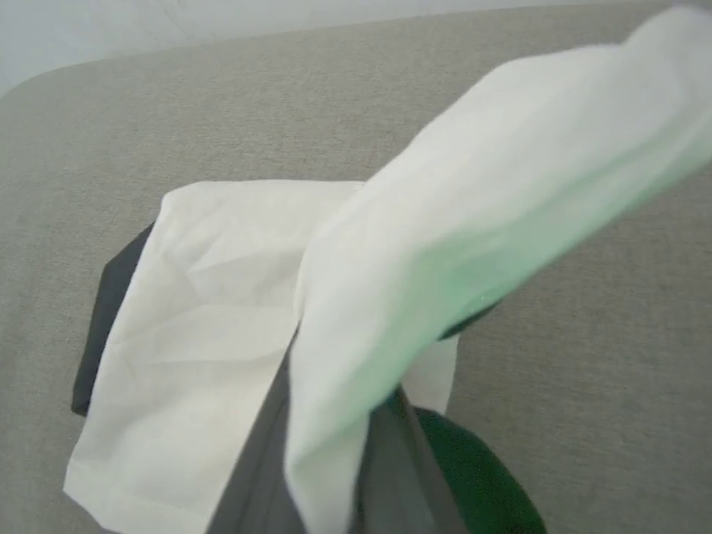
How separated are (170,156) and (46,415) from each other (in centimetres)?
20.1

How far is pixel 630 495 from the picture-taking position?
0.143m

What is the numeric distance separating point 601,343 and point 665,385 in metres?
0.028

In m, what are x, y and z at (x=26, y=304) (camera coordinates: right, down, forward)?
(-0.244, 0.028, 0.251)

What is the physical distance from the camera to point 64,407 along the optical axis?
0.209 meters

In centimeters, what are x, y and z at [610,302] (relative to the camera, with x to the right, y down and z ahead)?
(11.7, 1.6, 17.2)

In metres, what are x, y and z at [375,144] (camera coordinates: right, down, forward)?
(0.012, -0.081, 0.242)

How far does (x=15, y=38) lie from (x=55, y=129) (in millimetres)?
547

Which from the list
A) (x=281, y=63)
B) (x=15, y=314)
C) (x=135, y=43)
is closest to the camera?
(x=15, y=314)

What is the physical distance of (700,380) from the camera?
0.499 feet

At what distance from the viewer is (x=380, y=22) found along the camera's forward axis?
0.337 meters

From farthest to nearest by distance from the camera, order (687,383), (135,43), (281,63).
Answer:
(135,43) → (281,63) → (687,383)

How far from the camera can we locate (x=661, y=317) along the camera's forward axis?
16.5 centimetres

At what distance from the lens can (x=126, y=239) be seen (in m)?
0.250

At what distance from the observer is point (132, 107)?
0.346 m

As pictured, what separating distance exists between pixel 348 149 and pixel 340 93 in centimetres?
6.6

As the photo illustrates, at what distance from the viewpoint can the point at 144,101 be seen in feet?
1.139

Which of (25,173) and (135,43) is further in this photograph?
(135,43)

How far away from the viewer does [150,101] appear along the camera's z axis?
34.3cm

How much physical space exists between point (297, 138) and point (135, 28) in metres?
0.536

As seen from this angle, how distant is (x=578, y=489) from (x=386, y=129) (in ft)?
0.720

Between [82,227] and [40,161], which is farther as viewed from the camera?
[40,161]

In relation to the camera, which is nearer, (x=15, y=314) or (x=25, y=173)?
(x=15, y=314)
